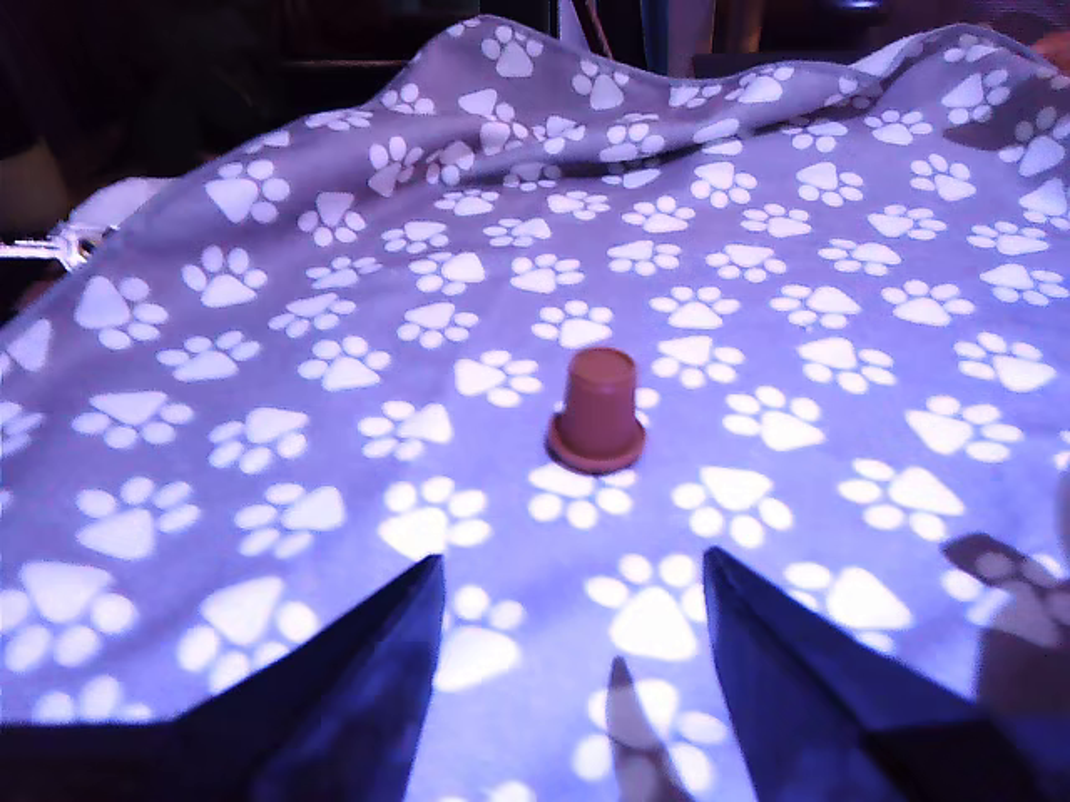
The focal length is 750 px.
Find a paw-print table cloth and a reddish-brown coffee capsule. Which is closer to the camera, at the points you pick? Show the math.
Paw-print table cloth: pixel (288, 393), depth ≈ 26.8 cm
Reddish-brown coffee capsule: pixel (596, 435), depth ≈ 22.5 cm
Compare the depths: 22.5 < 26.8
Closer: reddish-brown coffee capsule
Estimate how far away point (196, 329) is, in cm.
30.2
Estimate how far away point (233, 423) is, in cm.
25.6
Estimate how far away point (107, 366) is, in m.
0.277
